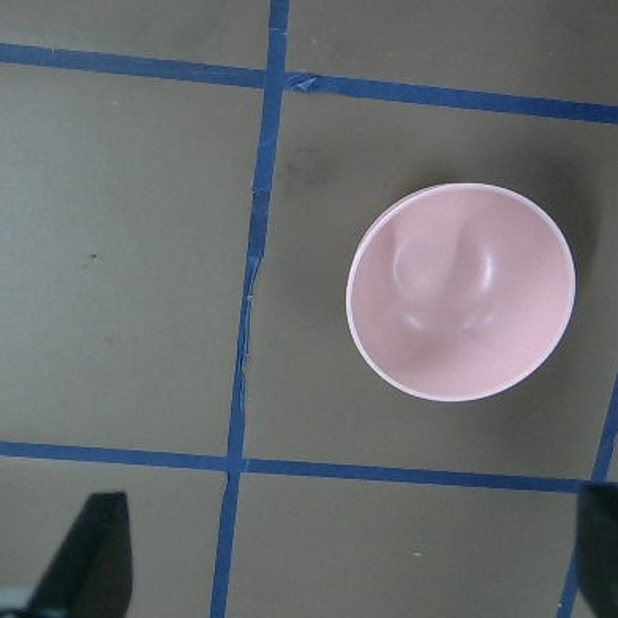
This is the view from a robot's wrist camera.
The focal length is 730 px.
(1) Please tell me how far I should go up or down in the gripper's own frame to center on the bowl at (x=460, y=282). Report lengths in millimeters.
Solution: up: 5 mm
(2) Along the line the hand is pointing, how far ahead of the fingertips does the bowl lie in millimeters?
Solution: ~273 mm
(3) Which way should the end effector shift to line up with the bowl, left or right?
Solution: right
